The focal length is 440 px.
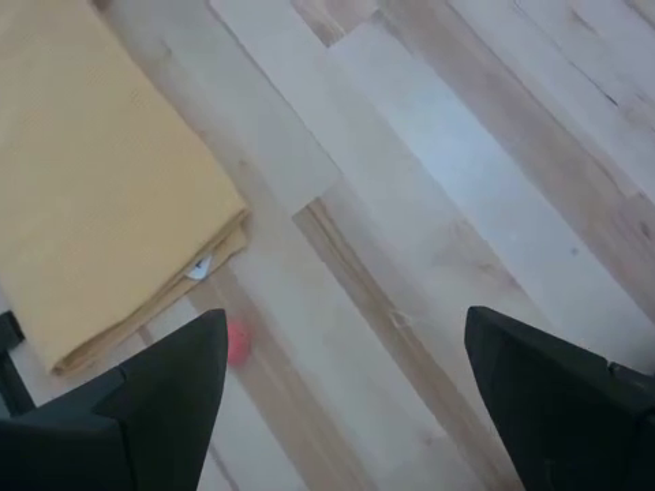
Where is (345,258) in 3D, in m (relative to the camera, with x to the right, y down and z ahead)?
(0.011, 0.008, 0.286)

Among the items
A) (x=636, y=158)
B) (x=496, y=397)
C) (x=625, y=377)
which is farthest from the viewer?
(x=636, y=158)

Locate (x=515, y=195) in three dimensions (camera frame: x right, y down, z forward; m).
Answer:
(0.114, -0.030, 0.276)

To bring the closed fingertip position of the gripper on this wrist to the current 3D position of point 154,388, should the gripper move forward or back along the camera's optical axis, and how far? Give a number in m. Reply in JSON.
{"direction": "back", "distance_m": 0.044}

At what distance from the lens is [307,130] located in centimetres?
30.0

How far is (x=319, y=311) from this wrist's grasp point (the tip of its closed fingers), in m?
0.18

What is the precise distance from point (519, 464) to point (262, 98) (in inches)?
10.87

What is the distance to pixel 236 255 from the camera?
297 mm

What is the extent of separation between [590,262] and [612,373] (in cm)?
22.1

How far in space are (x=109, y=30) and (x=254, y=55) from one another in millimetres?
113

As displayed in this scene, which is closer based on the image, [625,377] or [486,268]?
[625,377]

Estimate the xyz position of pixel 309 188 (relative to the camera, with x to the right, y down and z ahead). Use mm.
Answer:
(-13, -38, 295)

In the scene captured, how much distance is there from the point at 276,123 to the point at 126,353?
191 mm

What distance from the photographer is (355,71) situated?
0.30 m

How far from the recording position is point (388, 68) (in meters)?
0.30

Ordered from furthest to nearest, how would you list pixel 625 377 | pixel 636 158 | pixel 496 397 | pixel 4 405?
pixel 4 405
pixel 636 158
pixel 496 397
pixel 625 377

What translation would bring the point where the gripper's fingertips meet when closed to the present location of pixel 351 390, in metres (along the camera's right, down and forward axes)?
(0.009, 0.071, 0.167)

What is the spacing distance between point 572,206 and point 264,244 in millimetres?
191

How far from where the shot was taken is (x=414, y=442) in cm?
26.8

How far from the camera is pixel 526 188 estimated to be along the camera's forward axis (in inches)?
10.83

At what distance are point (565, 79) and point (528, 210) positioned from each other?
0.279ft

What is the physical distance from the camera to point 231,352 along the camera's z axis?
271 millimetres

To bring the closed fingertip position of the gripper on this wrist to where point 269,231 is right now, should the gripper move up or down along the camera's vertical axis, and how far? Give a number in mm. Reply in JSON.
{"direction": "up", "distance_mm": 29}

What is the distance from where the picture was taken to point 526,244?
272 mm

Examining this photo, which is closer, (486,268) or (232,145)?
(486,268)

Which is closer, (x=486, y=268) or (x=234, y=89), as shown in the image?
(x=486, y=268)

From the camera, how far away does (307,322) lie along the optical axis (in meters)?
0.29
